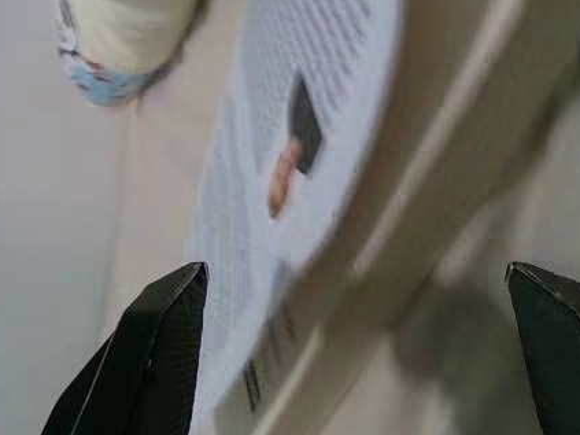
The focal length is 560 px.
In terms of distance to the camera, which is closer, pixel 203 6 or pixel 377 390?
pixel 377 390

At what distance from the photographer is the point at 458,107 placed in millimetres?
95

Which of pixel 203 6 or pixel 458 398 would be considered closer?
pixel 458 398

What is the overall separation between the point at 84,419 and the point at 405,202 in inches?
2.65

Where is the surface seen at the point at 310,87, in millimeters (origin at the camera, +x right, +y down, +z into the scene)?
(5, -32, 137)

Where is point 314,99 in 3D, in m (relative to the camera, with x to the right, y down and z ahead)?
(0.006, -0.028, 0.132)

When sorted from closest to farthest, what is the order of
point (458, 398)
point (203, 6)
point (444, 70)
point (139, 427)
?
1. point (139, 427)
2. point (444, 70)
3. point (458, 398)
4. point (203, 6)

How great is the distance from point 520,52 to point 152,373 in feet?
0.251

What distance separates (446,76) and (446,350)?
65 mm

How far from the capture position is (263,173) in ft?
0.560

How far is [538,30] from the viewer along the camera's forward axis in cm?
8.8

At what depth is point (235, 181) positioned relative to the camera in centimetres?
20.4

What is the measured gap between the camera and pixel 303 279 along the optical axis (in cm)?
12.5

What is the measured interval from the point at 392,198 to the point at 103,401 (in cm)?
6.3

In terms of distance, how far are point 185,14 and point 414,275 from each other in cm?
32.7

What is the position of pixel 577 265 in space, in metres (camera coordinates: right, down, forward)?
(0.054, 0.009, 0.102)

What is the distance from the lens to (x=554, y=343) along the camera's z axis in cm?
8.6

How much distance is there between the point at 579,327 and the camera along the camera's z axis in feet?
0.260

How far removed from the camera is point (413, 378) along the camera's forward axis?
13.5 cm

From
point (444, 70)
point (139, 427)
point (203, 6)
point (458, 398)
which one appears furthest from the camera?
point (203, 6)

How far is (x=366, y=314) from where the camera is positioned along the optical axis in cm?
13.2

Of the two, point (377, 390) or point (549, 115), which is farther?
point (377, 390)

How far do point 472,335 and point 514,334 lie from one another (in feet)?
0.038
